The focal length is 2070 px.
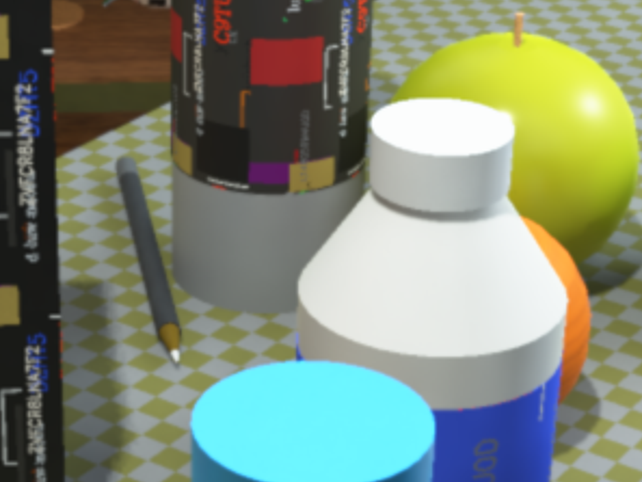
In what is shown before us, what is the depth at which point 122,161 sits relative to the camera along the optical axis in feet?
2.337

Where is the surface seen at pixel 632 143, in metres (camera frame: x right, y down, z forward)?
(0.095, -0.030, 0.632)

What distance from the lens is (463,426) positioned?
17.20 inches

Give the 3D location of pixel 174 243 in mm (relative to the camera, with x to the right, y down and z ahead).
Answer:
(-46, 1, 644)

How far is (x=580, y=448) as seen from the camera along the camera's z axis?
0.567 metres

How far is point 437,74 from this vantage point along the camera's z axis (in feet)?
2.061

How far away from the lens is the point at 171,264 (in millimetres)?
652

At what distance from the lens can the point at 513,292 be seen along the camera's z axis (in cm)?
43.6

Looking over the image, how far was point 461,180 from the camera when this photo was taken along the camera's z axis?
0.427 m

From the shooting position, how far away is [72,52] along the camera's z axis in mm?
2310

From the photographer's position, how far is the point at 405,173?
0.429 meters
